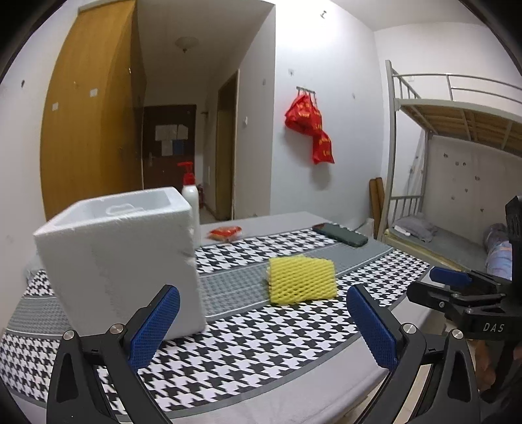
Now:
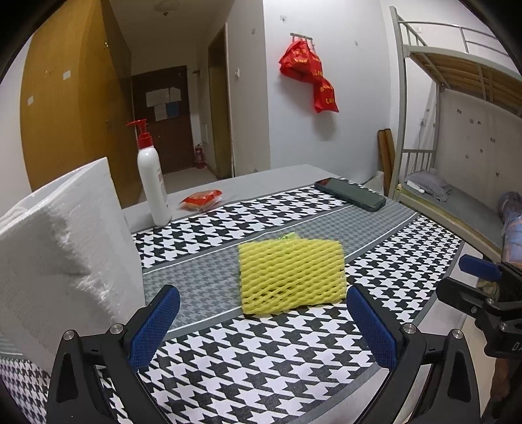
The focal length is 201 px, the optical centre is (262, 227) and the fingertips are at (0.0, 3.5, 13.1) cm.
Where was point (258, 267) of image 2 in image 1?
[281, 272]
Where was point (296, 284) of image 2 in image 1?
[304, 285]
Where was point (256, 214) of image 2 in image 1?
[270, 246]
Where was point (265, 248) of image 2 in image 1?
[285, 261]
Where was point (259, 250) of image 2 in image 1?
[282, 261]
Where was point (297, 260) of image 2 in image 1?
[305, 269]
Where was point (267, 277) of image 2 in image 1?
[286, 279]
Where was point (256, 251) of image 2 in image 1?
[280, 262]
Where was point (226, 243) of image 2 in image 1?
[251, 263]
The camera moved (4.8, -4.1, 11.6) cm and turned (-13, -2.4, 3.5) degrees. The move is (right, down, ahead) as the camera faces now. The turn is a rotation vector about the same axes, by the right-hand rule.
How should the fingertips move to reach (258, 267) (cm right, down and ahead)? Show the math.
In image 1: (281, 272)
Lens distortion: small
Without the rotation = (281, 272) rotated by (13, 2.4, -3.5) degrees = (290, 224)
Disparity in y = 224 - 267 = -43 px
Pixels from centre = 224 - 227 = -3 px
Depth = (focal length * move down - pixels from centre * move ahead) / disparity = (201 * (-4.1) - (-3) * 11.6) / (-43) = (-824.1 - (-34.8)) / (-43) = -789.3 / (-43) = 18.4 cm
Right of the camera = (x - centre x) * depth / focal length = (258 - 262) * 18.4 / 201 = -0.4 cm
Down from the camera = (y - centre y) * depth / focal length = (267 - 227) * 18.4 / 201 = 3.7 cm
Offset = (right, down, depth) - fingertips = (-0.4, 3.7, 18.4) - (0.0, 3.5, 13.1) = (-0.4, 0.2, 5.3) cm
Between the fingers? no
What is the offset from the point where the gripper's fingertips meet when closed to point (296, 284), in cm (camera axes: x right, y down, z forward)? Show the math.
In image 1: (304, 285)
Lens distortion: small
Without the rotation = (304, 285) rotated by (13, 2.4, -3.5) degrees = (313, 235)
Disparity in y = 235 - 284 = -49 px
Pixels from centre = 235 - 227 = 8 px
Depth = (focal length * move down - pixels from centre * move ahead) / disparity = (201 * (-4.1) - 8 * 11.6) / (-49) = (-824.1 - 92.8) / (-49) = -916.9 / (-49) = 18.7 cm
Right of the camera ~ 3.3 cm
Down from the camera ~ 5.6 cm
Offset = (right, down, depth) - fingertips = (3.3, 5.6, 18.7) - (0.0, 3.5, 13.1) = (3.3, 2.1, 5.6) cm
Between the fingers? no
